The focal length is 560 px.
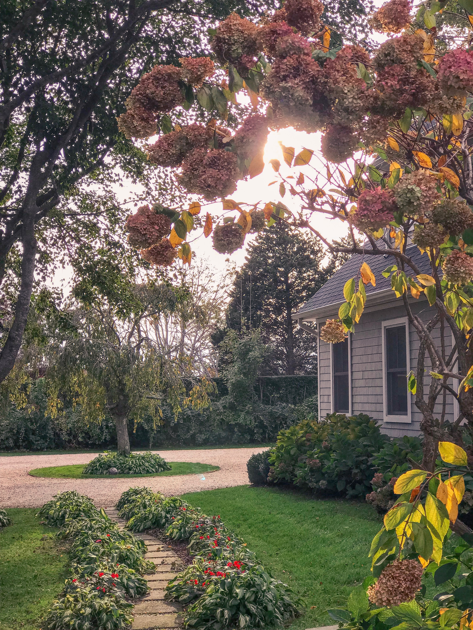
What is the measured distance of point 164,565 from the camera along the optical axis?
590 cm

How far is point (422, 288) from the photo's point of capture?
251cm

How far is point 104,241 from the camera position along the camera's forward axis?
9609 mm

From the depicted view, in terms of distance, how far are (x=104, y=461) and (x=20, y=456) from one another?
5.72m

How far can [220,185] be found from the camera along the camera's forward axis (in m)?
1.50

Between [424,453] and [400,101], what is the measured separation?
136cm

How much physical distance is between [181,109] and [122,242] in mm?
2533

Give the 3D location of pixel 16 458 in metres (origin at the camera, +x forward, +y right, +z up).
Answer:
(18.16, -7.14, -4.67)

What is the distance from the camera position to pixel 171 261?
1734mm

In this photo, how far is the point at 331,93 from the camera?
1.43 metres

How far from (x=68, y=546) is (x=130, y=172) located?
5929mm

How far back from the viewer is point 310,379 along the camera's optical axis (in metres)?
23.9

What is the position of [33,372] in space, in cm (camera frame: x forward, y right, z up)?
(1895, -688, -194)

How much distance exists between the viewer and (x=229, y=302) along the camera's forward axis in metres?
35.4

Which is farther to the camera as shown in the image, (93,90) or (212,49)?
(93,90)

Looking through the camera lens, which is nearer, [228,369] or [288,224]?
[288,224]

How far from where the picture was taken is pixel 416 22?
11.5ft

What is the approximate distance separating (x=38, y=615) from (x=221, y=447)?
1684cm

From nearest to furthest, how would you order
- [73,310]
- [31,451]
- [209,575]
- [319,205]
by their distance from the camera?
[319,205]
[209,575]
[73,310]
[31,451]

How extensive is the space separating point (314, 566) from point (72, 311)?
36.5ft

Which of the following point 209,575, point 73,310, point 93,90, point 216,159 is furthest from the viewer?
point 73,310

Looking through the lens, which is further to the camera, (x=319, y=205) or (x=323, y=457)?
(x=323, y=457)

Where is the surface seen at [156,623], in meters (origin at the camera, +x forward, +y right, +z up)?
(4.24, -0.61, -2.34)
